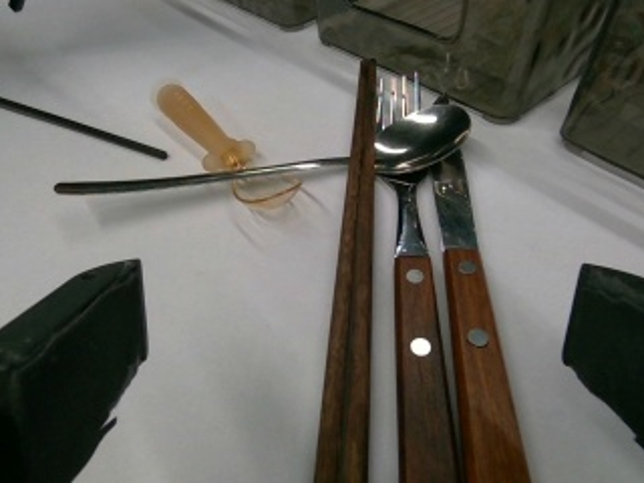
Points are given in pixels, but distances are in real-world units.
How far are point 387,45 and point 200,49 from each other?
0.140 metres

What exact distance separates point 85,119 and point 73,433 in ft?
0.811

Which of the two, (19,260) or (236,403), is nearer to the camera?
(236,403)

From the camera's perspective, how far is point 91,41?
33.6cm

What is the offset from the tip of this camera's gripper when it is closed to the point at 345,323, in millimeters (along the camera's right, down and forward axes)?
(2, 20, 32)

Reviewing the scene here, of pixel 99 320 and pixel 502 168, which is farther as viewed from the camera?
pixel 502 168

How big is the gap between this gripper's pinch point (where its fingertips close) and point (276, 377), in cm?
5.1

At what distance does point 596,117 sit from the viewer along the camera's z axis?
0.182m

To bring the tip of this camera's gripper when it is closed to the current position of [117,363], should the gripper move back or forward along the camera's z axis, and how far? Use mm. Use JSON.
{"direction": "back", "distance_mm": 40}

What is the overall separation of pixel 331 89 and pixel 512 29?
0.100 meters

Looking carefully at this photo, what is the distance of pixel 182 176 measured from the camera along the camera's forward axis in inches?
7.67

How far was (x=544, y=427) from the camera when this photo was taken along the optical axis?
12.4 cm

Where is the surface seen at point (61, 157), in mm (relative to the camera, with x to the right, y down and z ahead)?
(-143, -46, 235)

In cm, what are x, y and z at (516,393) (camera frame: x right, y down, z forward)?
(5.8, 4.5, 13.1)

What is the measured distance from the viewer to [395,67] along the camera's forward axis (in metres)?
0.248

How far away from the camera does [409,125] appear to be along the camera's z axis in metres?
0.196

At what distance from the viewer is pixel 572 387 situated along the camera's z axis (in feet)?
0.426

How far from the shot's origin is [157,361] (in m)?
0.148

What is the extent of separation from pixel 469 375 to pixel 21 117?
0.296 m

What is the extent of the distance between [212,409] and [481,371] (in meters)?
0.082

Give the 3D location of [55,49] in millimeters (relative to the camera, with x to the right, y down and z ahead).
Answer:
(-208, -150, 333)

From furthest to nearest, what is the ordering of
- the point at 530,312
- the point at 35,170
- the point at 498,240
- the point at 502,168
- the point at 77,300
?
the point at 35,170
the point at 502,168
the point at 498,240
the point at 530,312
the point at 77,300

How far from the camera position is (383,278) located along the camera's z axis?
16.1 cm

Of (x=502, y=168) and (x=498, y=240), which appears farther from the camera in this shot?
(x=502, y=168)

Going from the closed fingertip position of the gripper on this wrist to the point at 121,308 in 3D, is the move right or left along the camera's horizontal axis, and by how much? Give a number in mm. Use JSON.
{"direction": "left", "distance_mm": 39}

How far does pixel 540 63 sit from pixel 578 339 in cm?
15.9

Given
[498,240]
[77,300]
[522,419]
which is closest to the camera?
[77,300]
